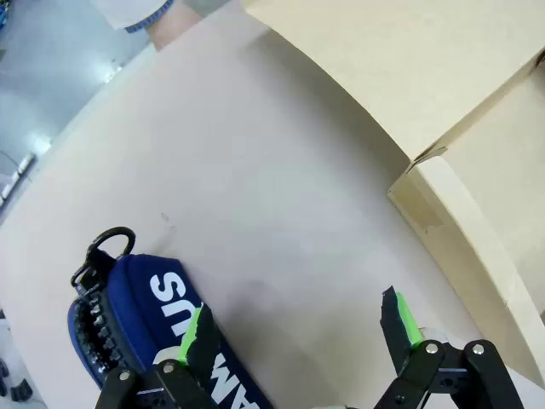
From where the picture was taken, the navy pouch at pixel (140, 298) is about 172mm away.
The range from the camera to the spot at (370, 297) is 230mm.
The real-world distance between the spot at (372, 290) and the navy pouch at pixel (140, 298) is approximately 170mm.
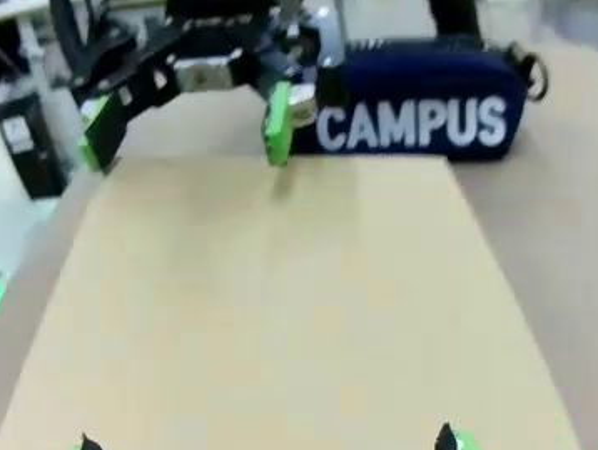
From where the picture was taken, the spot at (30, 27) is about 1888mm away.
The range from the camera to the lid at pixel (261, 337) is 210mm.
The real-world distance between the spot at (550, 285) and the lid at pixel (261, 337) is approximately 229mm.
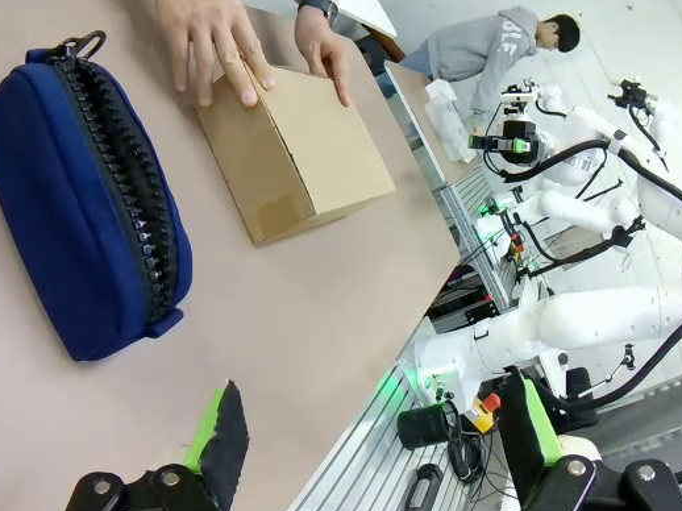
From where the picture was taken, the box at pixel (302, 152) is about 480mm away.
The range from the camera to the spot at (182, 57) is 436mm.
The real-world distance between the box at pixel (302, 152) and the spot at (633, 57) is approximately 3188mm.
